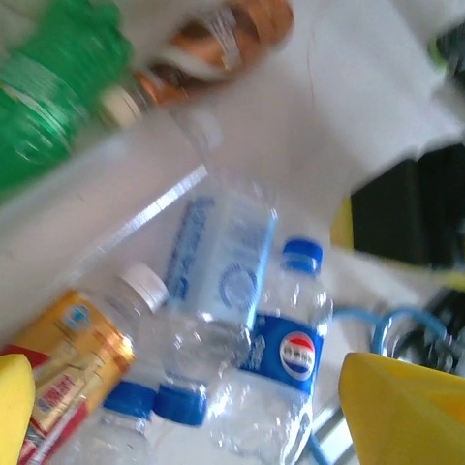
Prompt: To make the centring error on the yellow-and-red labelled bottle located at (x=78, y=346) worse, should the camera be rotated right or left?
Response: right

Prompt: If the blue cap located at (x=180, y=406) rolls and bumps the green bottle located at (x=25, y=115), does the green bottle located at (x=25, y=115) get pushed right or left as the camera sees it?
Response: left

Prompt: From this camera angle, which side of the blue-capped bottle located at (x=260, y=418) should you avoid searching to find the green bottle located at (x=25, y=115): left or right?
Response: right

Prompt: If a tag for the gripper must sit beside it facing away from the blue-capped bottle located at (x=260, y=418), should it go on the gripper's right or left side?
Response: left

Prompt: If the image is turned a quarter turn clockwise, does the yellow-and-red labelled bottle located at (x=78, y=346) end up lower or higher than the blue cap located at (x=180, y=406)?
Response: higher

